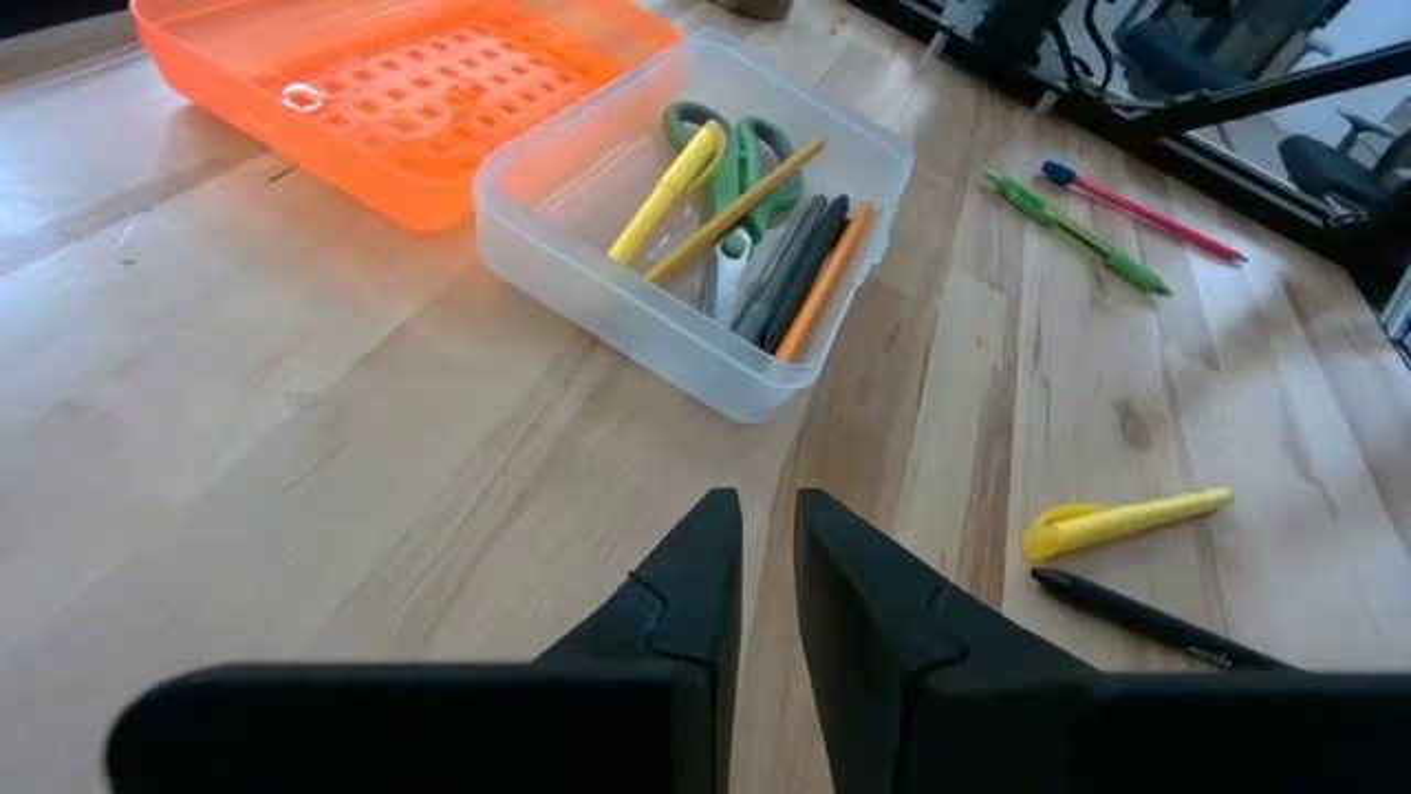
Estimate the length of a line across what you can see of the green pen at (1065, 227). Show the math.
Actual span ≈ 14.0 cm
Endpoints: (985, 174), (1167, 295)
Span in the image = √((1167 - 985)² + (295 - 174)²) = 219 px
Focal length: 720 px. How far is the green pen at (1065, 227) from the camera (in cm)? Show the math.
Distance from the camera = focal length × actual span / span in the image = 720 × 14.0 / 219 = 46.0 cm
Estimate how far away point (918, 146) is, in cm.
48.0
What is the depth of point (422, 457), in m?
0.20
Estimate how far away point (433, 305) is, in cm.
24.4
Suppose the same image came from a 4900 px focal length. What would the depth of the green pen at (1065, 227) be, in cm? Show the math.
Distance from the camera = focal length × actual span / span in the image = 4900 × 14.0 / 219 = 313.2 cm
